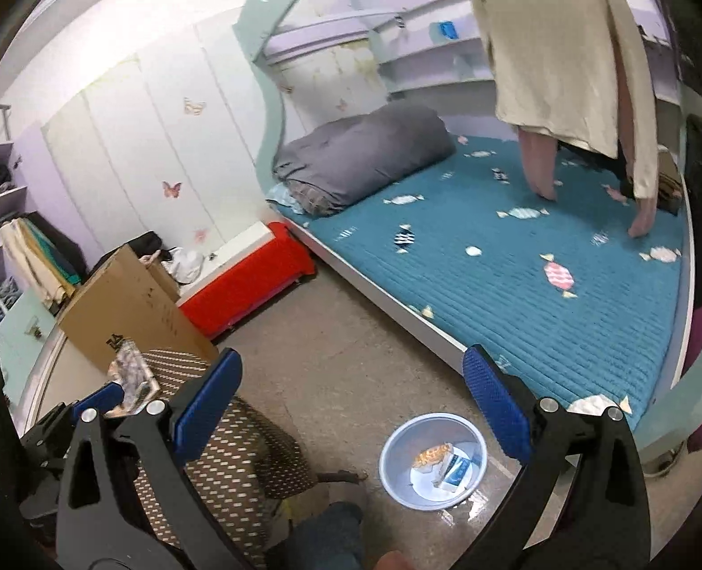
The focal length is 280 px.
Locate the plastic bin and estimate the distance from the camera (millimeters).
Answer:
(433,460), 682 millimeters

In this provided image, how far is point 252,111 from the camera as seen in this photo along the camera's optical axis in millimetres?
1358

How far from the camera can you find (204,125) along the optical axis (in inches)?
49.42

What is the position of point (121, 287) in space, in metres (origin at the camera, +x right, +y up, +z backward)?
(-0.908, -0.025, -0.808)

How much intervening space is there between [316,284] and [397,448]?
3.724ft

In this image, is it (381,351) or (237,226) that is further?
(237,226)

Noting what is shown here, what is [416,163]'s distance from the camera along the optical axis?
1.239m

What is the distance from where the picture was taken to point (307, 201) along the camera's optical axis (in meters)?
1.168

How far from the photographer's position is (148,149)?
113.5 cm

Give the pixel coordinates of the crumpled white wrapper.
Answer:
(593, 404)

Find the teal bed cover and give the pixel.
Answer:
(506, 317)

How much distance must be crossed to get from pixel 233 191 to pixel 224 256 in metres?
0.423

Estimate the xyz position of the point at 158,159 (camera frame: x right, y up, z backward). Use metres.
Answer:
(-1.141, 0.719, -1.198)

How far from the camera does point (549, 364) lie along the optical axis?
1.311 feet

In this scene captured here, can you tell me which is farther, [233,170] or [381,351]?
[233,170]

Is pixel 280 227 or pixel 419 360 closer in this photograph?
pixel 419 360

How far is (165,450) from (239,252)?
1.504 m

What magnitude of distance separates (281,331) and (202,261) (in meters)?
0.667

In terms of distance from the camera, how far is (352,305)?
4.534 feet

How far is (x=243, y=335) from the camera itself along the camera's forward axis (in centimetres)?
151.4
